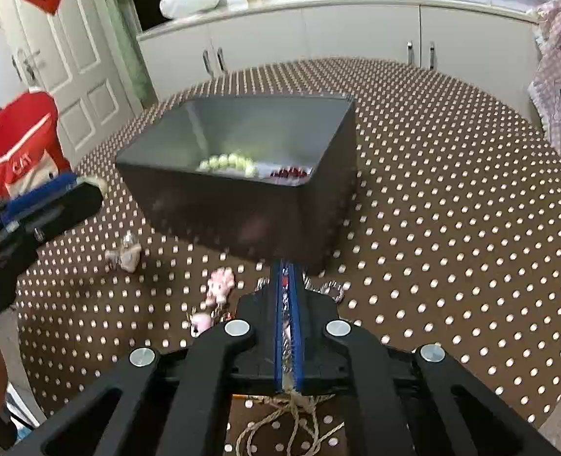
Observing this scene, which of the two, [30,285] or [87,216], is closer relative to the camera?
[87,216]

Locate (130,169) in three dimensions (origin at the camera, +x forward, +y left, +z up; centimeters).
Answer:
(17.1, 9.5, 3.5)

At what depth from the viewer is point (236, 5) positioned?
1.094 m

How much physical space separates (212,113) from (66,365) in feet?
0.724

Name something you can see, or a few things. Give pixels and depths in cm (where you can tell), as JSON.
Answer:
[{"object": "pale bead bracelet", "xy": [228, 164]}, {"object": "twine cord", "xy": [281, 429]}, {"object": "box", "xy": [252, 149], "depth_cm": 24.3}]

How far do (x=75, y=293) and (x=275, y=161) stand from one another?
193 mm

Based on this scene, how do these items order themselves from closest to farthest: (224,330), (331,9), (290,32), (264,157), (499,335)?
1. (224,330)
2. (499,335)
3. (264,157)
4. (331,9)
5. (290,32)

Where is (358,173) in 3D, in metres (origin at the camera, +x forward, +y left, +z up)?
(0.226, -0.061, 0.041)

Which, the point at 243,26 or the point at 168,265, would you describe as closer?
the point at 168,265

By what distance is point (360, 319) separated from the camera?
0.149 metres

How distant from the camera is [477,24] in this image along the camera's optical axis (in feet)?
1.938

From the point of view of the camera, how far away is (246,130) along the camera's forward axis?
9.01 inches

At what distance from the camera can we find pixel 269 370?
69mm

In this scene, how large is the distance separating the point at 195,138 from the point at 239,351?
21.5 cm

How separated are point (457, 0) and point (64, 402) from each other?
115.4 cm

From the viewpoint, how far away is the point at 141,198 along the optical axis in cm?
19.3

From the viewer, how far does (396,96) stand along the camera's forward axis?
309 millimetres

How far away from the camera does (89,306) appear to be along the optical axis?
0.179 m
